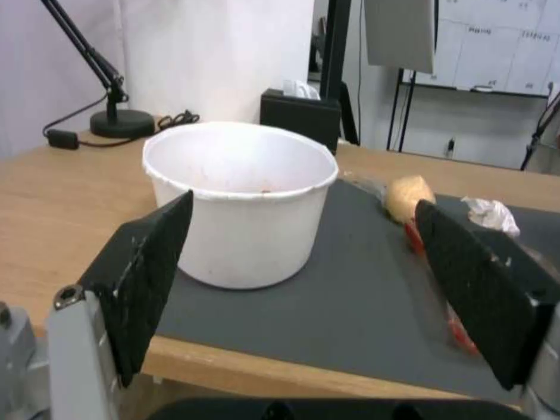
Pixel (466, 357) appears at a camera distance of 0.27 m.
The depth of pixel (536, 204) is 0.59 m.
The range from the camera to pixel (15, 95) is 0.82 m.
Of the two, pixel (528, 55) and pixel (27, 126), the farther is pixel (528, 55).
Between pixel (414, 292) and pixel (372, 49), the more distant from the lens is pixel (372, 49).
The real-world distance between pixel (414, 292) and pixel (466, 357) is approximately 0.08 m.
